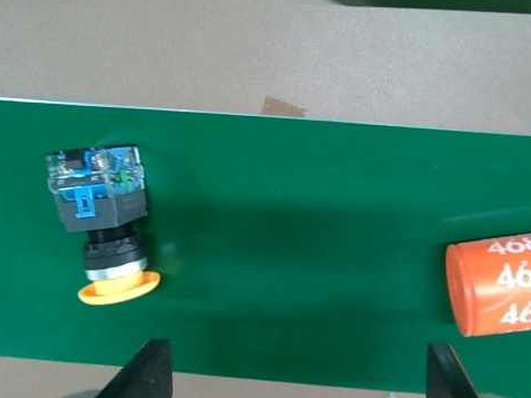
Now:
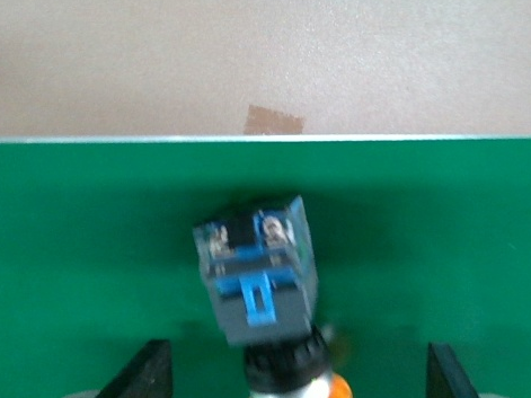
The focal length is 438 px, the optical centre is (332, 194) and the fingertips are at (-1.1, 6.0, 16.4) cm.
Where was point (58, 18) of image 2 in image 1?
[126, 20]
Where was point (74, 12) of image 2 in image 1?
[140, 17]
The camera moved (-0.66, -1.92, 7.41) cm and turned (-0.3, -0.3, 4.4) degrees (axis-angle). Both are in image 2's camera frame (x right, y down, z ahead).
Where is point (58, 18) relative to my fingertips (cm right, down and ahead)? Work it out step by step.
Match in image 1: (126, 20)
Lens distortion: small
Without the rotation = (126, 20) rotated by (0.3, 0.3, -4.4) degrees = (116, 34)
Disparity in x = 116 - 58 = 58 px
Pixels from centre = 116 - 332 = -216 px
Depth = (focal length * move right - pixels from centre * move ahead) / disparity = (438 * (-0.66) - (-216) * 7.41) / 58 = (-289.08 - (-1600.56)) / 58 = 1311.48 / 58 = 22.6 cm
Right of the camera ~ -14.3 cm
Down from the camera ~ -9.2 cm
Offset = (right, down, depth) - fingertips = (-14.3, -9.2, 22.6) - (-1.1, 6.0, 16.4) = (-13.2, -15.2, 6.2) cm
Would the fingertips close on that exact spot? no
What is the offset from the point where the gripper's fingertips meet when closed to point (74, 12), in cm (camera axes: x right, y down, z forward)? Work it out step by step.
Match in image 1: (140, 17)
Lens distortion: small
Without the rotation = (140, 17) rotated by (0.3, 0.3, -4.4) degrees = (129, 30)
Disparity in x = 129 - 74 = 55 px
Pixels from centre = 129 - 332 = -203 px
Depth = (focal length * move right - pixels from centre * move ahead) / disparity = (438 * (-0.66) - (-203) * 7.41) / 55 = (-289.08 - (-1504.23)) / 55 = 1215.15 / 55 = 22.1 cm
Right of the camera ~ -13.2 cm
Down from the camera ~ -9.3 cm
Offset = (right, down, depth) - fingertips = (-13.2, -9.3, 22.1) - (-1.1, 6.0, 16.4) = (-12.1, -15.3, 5.7) cm
Would the fingertips close on that exact spot? no
